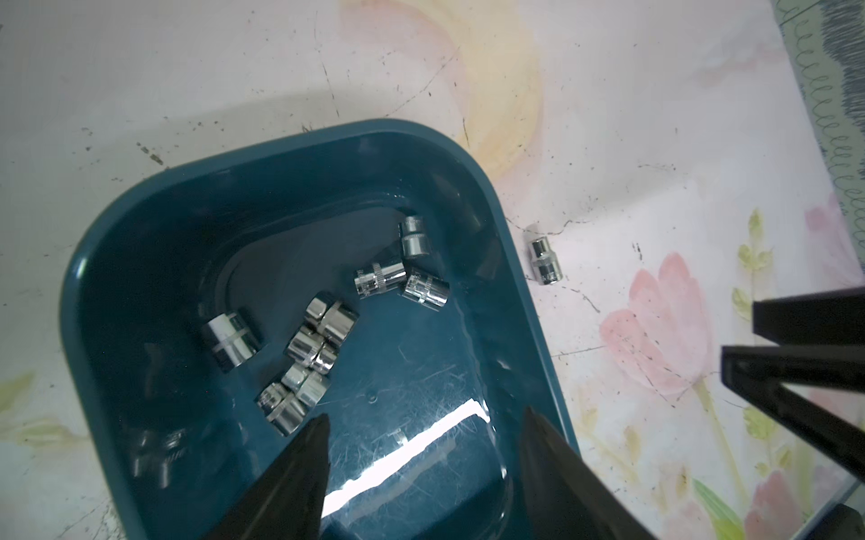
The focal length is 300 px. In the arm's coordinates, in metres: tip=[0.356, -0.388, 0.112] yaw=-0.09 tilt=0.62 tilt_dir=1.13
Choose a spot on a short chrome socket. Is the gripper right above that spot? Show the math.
Short chrome socket: pixel (229, 336)
Going straight down, the gripper lands at: (390, 367)
Offset right in the image ≈ -0.082 m
Offset up in the image ≈ 0.023 m
Image right, in the arm's axes = (cos(yaw), sin(yaw)) = (cos(-0.09), sin(-0.09)) = (0.996, -0.090)
Image up, in the arm's axes = (-sin(yaw), cos(yaw)) = (0.090, 0.996)
Move = offset right × image right + offset up × image up = -0.082 × (0.996, -0.090) + 0.023 × (0.090, 0.996) = (-0.080, 0.030) m
Goal = tip + move = (0.356, -0.388) + (-0.080, 0.030) = (0.276, -0.358) m
Length of the move = √((-0.080)² + 0.030²) = 0.085 m
Lined up (within 0.02 m)? 0.085 ≥ 0.02, so no
